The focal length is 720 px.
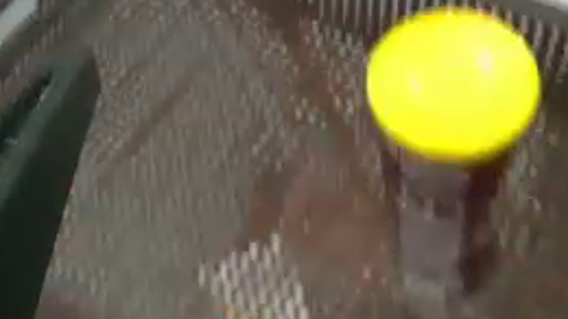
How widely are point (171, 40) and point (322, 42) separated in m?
0.13

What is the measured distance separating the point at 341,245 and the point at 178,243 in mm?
119

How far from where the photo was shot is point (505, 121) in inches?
11.52

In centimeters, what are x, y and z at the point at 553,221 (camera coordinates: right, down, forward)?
(18.3, 4.2, 48.1)

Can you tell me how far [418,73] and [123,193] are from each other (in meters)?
0.31

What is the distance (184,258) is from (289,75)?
0.530ft

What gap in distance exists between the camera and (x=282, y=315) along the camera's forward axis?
1.619 ft

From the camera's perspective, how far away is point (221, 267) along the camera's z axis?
51.4cm

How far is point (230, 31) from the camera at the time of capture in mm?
588

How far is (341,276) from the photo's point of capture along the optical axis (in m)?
0.50

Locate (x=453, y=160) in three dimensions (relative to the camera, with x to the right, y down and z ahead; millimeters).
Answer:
(72, 0, 302)

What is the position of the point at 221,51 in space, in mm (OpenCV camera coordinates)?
(-50, -89, 583)

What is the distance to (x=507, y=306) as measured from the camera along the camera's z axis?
467 mm

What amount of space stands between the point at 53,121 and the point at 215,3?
1.664 ft

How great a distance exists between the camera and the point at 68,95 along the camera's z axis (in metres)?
0.12

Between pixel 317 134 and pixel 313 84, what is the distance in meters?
0.04

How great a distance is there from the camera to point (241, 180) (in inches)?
21.16

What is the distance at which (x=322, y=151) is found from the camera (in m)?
0.53
